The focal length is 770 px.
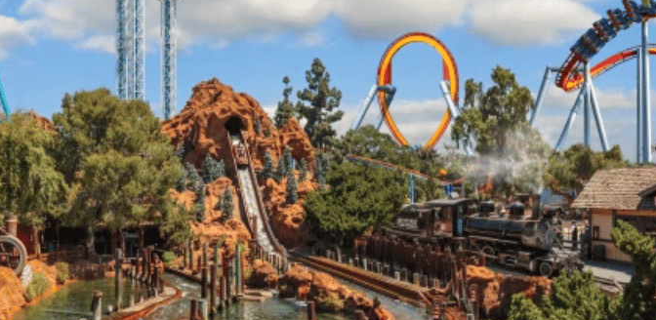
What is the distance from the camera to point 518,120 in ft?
185

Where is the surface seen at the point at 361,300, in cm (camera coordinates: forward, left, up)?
(3284, -142, -599)

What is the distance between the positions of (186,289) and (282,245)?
13.3 meters

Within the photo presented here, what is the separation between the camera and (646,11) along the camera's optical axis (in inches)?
2189

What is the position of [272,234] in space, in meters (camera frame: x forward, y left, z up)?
(54.49, 3.93, -5.30)

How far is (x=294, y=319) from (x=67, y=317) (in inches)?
396

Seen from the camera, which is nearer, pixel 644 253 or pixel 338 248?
pixel 644 253

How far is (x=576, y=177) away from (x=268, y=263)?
27480 mm

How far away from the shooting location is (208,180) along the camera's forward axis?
6087cm

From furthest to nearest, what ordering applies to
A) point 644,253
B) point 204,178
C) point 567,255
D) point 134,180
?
point 204,178
point 134,180
point 567,255
point 644,253

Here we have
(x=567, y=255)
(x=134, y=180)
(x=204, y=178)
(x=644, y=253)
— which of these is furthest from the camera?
(x=204, y=178)

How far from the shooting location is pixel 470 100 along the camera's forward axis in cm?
5886

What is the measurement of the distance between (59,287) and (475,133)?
31026 millimetres

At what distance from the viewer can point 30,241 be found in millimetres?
47089

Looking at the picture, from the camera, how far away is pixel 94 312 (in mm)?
27294

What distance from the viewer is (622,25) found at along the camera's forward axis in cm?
5765

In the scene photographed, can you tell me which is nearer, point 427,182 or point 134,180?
point 134,180

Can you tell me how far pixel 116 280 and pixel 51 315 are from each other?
320 centimetres

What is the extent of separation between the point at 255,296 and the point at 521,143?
25.9m

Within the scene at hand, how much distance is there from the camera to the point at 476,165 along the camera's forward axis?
5760 cm

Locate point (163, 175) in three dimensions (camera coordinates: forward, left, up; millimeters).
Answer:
(47642, 10307, -951)

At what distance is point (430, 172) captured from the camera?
7381 cm
